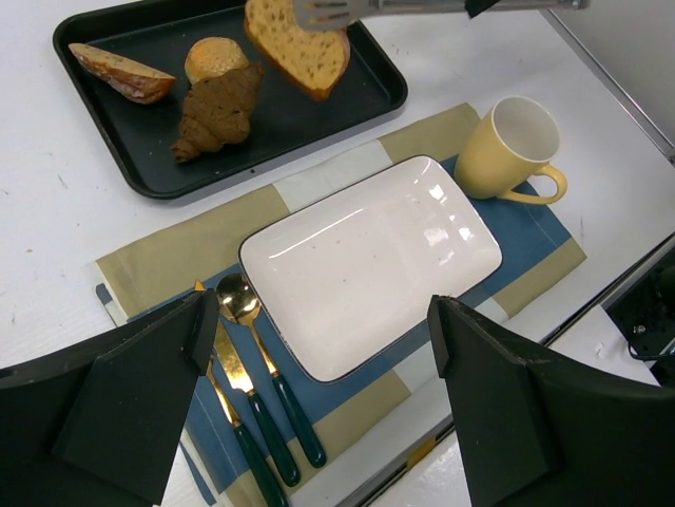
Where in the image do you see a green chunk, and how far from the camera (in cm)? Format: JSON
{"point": null, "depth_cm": null}
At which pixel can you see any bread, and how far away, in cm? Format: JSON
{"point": [301, 48], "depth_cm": 40.9}
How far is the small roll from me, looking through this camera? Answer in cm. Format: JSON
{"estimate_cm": 43.3}
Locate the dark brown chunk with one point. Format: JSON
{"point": [216, 111]}
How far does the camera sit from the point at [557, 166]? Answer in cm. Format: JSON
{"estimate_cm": 54.8}
